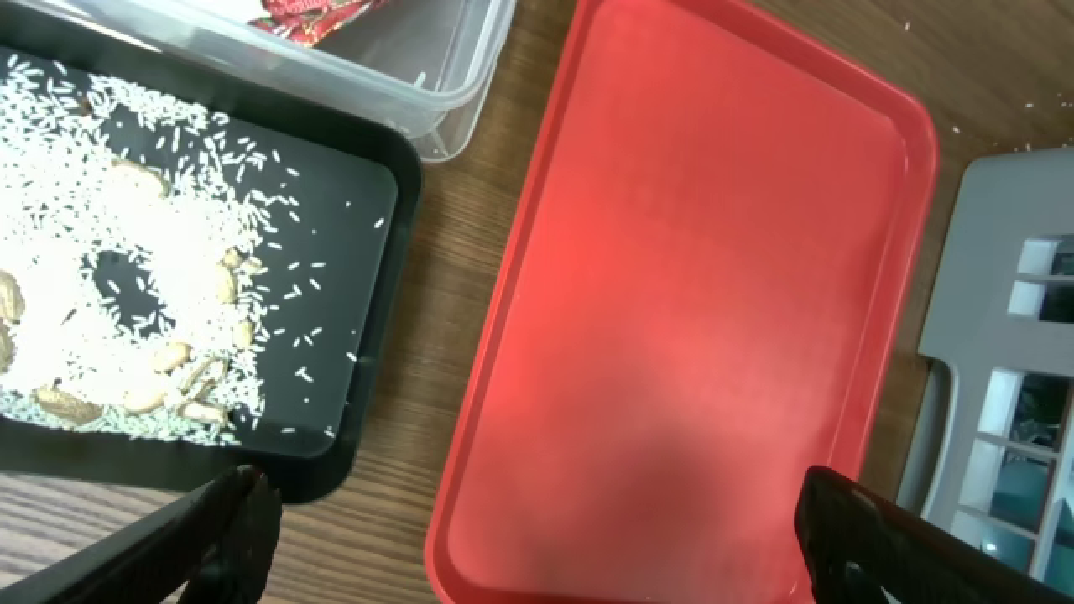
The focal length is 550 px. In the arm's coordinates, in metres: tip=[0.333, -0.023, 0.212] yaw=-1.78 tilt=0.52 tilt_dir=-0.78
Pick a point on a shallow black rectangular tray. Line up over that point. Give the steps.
Shallow black rectangular tray: at (378, 338)
Spot straight below the gripper: (420, 351)
Offset right in the picture ≈ -0.024 m
Offset up in the picture ≈ 0.010 m
Picture right, in the arm's axes = (cos(yaw), sin(yaw)) = (cos(-1.78), sin(-1.78)) = (-0.208, -0.978)
Picture up, in the arm's axes = (-sin(yaw), cos(yaw)) = (0.978, -0.208)
Move = offset right × picture right + offset up × picture up = -0.024 × (-0.208, -0.978) + 0.010 × (0.978, -0.208) = (0.015, 0.021) m
Goal = tip + move = (0.333, -0.023) + (0.015, 0.021) = (0.348, -0.002) m
Distance to move = √(0.015² + 0.021²) = 0.026 m
Lined up before the move (within 0.02 m)? 0.026 ≥ 0.02, so no
